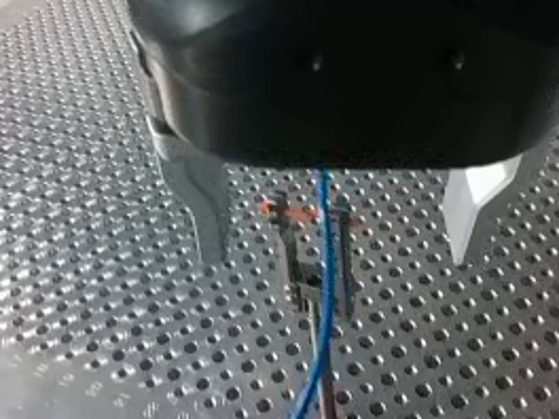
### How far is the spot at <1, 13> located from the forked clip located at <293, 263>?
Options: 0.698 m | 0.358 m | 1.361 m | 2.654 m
0.698 m

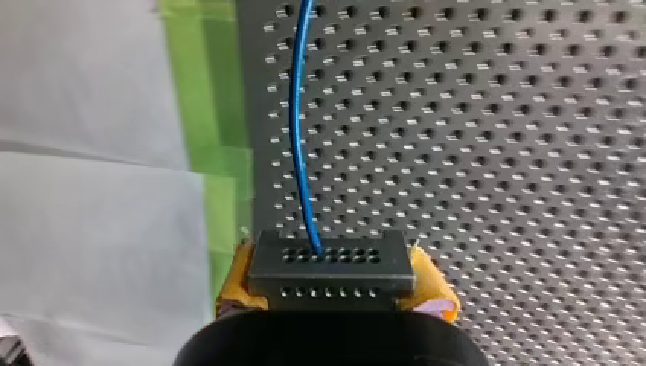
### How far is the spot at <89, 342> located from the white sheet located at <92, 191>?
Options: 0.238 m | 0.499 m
0.238 m

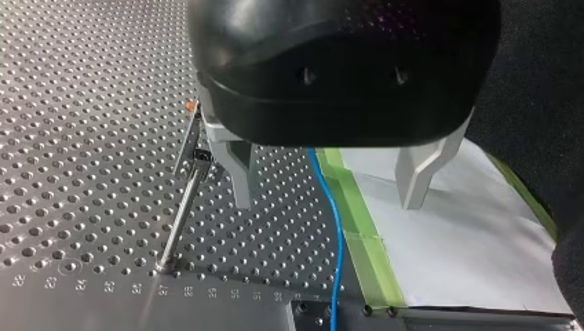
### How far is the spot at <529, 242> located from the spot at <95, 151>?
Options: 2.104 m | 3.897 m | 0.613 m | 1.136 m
0.613 m

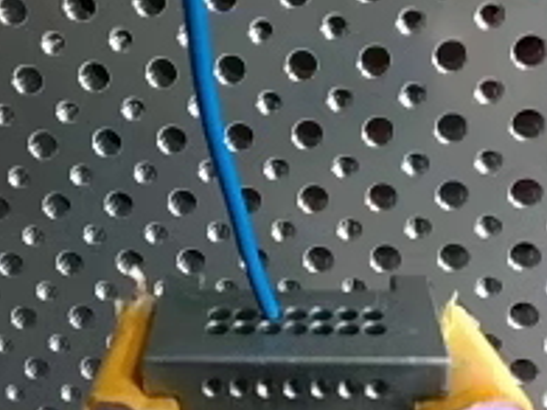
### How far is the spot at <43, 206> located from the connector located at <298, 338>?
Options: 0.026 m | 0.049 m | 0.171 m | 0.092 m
0.171 m

